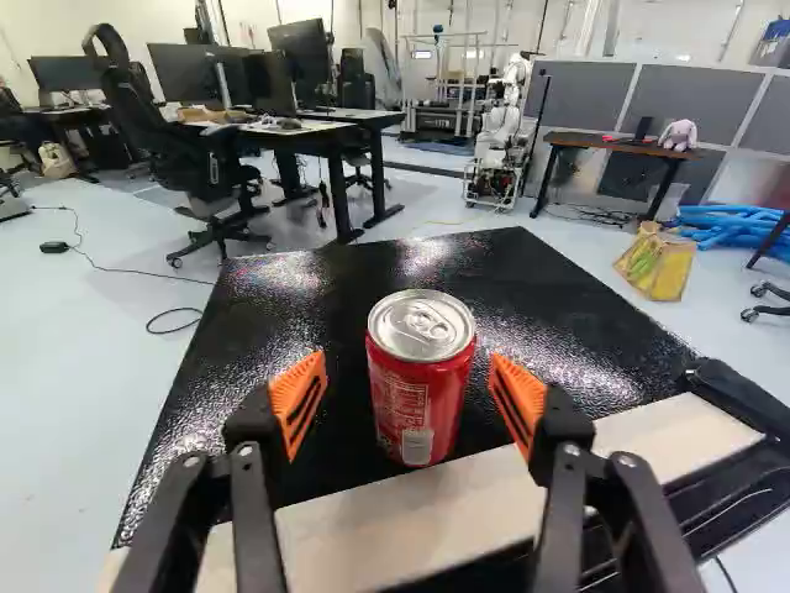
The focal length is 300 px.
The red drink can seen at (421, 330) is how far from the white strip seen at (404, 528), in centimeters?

about 11.3 centimeters

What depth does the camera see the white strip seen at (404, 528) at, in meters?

about 0.165 meters

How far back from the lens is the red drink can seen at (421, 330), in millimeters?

about 151 millimeters

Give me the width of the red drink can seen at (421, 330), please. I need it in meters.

about 0.051 meters

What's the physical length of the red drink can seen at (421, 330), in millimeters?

about 112 millimeters

